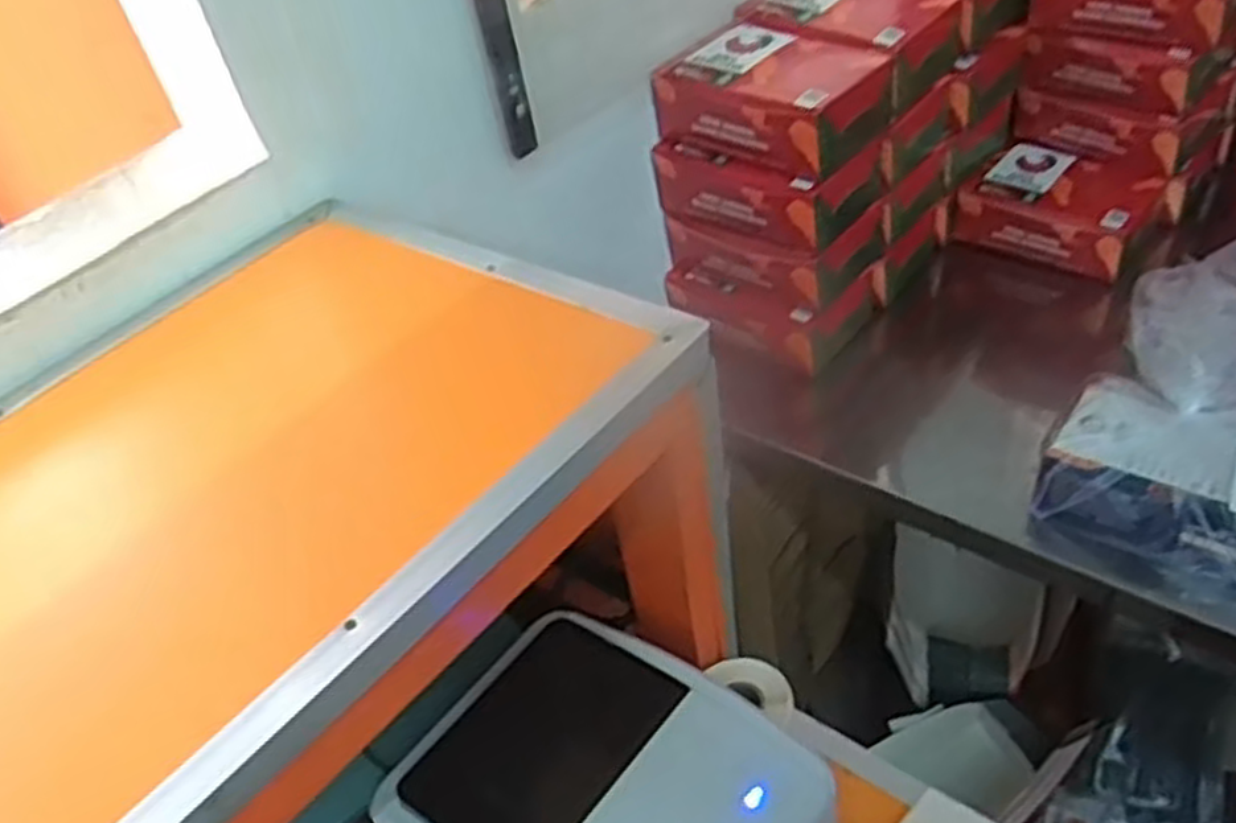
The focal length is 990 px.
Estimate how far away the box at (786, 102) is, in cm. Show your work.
Edge pixels: (653, 74), (888, 125)
Actual span ≈ 20.7 cm
Span in pixels = √((888 − 653)² + (125 − 74)²) = 240 px
Distance = focal length × actual span / span in pixels = 990 × 20.7 / 240 = 85.4 cm
